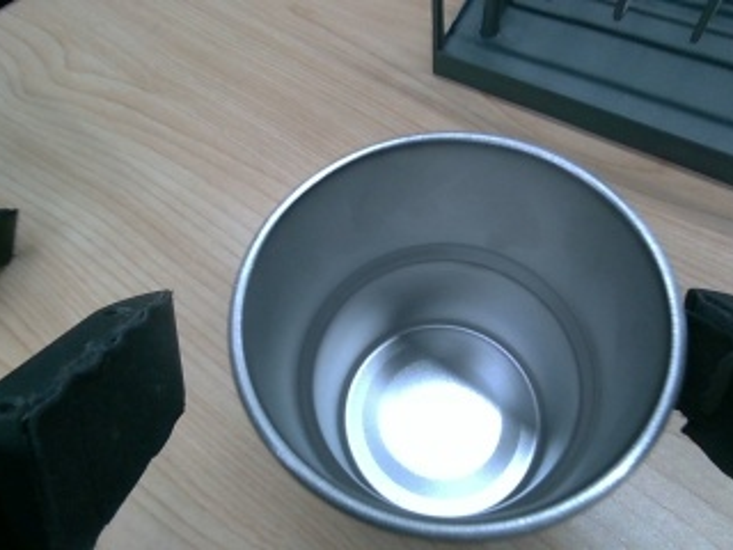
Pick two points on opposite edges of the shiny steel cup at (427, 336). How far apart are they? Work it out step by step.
True size ~ 7.1 cm
Endpoints: (230, 336), (683, 336)
Size in the image = 683 - 230 = 453 px
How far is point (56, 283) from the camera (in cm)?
20.1
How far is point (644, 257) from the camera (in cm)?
9.0
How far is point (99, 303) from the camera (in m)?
0.194
